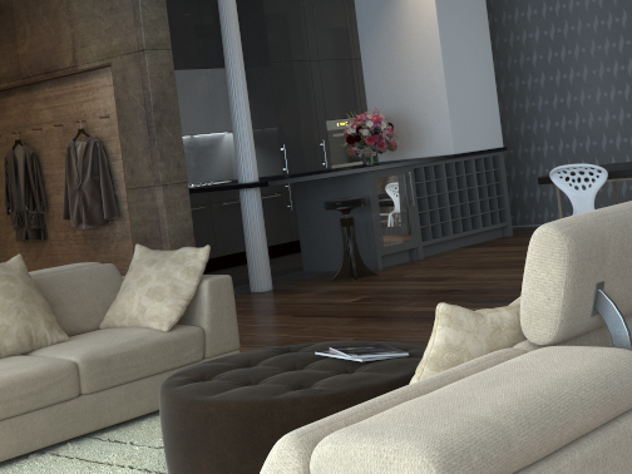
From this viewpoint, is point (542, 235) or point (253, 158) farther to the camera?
point (253, 158)

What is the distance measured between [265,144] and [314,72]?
110cm

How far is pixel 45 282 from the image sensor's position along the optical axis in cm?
545

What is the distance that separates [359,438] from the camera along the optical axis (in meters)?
1.81

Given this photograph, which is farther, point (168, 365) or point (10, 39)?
point (10, 39)

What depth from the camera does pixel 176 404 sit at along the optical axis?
3.91m

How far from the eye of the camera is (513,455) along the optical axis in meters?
1.84

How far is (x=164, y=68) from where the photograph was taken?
26.8 feet

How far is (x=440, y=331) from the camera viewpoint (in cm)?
244

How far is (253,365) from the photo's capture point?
441cm

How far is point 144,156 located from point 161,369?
3315 millimetres

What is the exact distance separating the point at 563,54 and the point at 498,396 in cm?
1068

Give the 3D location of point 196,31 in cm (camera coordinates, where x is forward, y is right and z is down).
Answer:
(1214, -132, -227)

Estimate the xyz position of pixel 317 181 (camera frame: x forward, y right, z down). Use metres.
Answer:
(10.46, 0.01, -0.53)

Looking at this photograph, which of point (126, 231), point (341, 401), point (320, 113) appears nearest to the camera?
point (341, 401)

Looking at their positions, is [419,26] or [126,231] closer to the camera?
[126,231]

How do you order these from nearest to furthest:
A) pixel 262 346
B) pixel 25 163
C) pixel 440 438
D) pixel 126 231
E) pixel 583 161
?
pixel 440 438, pixel 262 346, pixel 126 231, pixel 25 163, pixel 583 161

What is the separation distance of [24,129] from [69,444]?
5087 mm

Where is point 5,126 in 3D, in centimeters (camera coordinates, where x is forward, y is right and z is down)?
(949, -271, -96)

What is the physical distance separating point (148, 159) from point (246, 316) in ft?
4.47

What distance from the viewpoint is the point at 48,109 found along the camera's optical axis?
9.06 m

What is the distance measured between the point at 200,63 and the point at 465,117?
3.01 meters

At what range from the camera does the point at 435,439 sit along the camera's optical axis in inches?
69.2
